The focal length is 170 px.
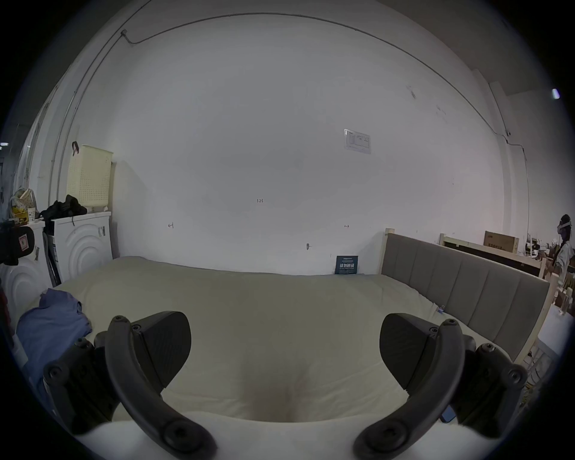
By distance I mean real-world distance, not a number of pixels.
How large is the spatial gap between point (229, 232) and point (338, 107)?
47.60 inches

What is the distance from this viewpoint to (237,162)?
1027 mm

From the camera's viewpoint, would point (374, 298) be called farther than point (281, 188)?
No

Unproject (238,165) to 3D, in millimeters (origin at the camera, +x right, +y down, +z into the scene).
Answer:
(-318, -425, 1030)

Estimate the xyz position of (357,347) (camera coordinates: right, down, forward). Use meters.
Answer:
(0.226, 0.378, 0.438)

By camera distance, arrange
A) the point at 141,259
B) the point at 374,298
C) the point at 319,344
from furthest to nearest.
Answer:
the point at 141,259, the point at 374,298, the point at 319,344

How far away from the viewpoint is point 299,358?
0.402m

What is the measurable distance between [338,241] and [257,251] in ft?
1.851

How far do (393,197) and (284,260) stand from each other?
0.974m

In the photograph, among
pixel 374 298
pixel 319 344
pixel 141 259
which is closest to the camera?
pixel 319 344

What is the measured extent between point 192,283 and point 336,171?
113.6 cm

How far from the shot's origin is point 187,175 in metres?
1.002

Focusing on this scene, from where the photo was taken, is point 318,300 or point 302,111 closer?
point 318,300

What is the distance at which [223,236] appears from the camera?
1.080 meters

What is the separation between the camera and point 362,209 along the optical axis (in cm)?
114.8

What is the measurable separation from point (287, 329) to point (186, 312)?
394 millimetres

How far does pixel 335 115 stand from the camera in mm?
1038

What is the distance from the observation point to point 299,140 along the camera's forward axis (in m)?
1.045

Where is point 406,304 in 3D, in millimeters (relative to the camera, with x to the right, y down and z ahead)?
(570, 354, 633)

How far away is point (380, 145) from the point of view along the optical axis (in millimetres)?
1099

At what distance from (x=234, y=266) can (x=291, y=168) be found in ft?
2.495

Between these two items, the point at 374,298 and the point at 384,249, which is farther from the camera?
the point at 384,249

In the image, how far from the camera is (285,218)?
110.5cm
